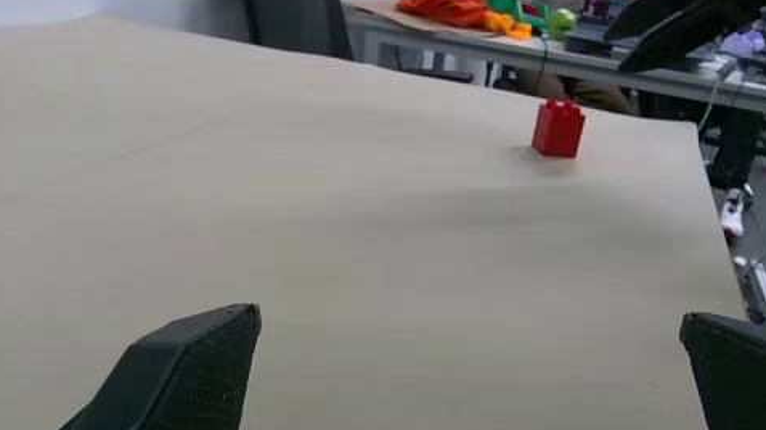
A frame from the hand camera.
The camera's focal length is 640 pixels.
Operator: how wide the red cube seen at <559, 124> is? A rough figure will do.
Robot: ~4cm.
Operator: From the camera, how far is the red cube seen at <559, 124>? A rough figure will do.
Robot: ~54cm.
